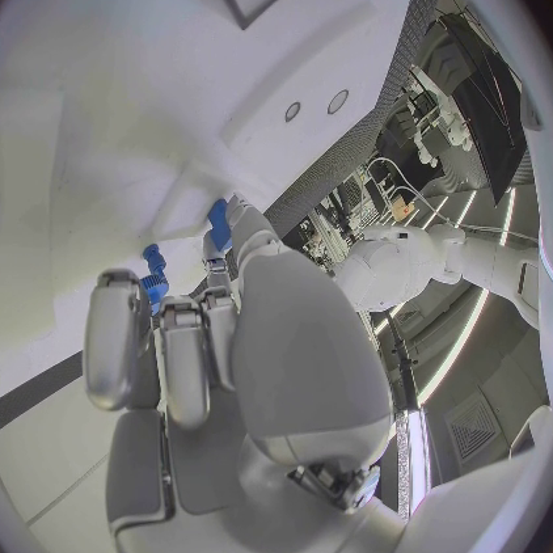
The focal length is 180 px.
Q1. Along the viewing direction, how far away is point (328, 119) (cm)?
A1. ~13.4 centimetres

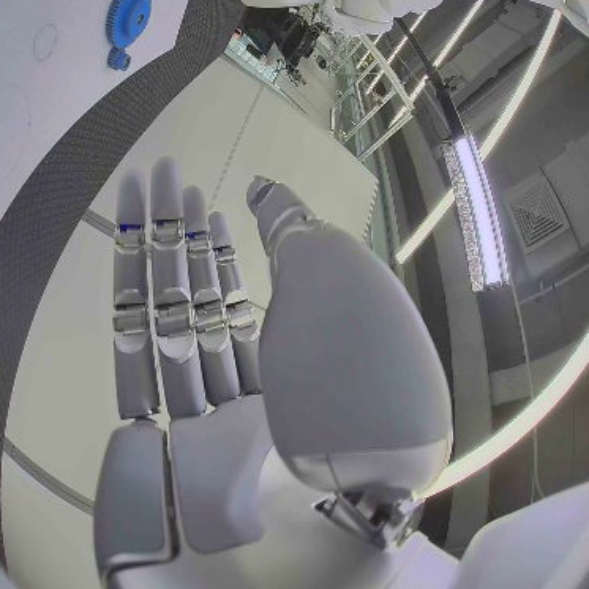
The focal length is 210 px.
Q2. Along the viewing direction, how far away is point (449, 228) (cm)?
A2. ~192.9 centimetres

